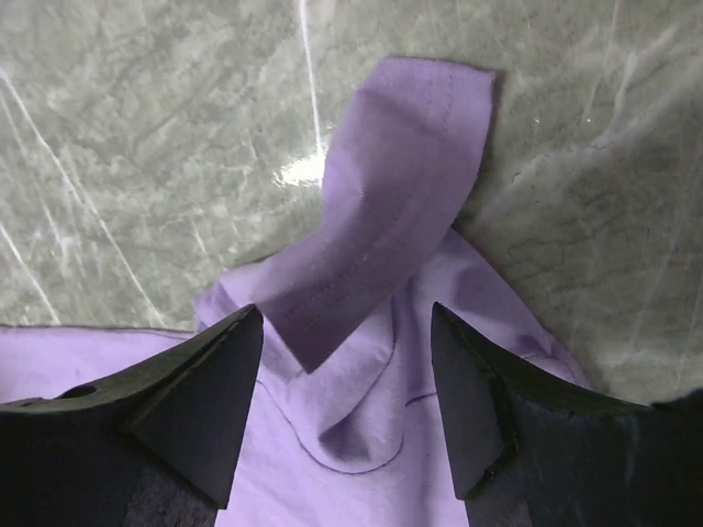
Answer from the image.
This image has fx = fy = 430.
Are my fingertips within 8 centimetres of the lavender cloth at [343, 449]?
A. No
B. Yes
B.
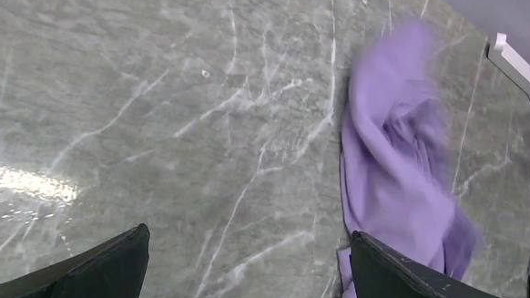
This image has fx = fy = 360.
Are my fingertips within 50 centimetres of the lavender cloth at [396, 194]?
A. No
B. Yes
B.
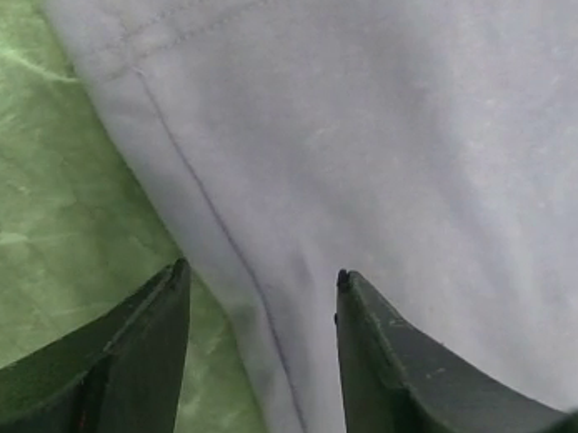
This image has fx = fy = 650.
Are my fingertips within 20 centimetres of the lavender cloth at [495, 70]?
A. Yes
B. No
A.
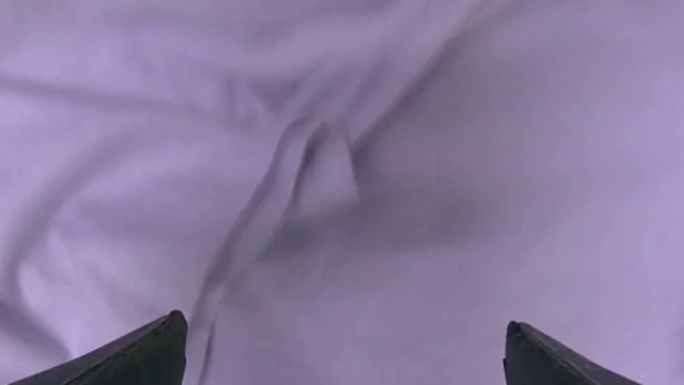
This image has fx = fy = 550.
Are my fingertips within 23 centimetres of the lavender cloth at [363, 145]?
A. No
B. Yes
B.
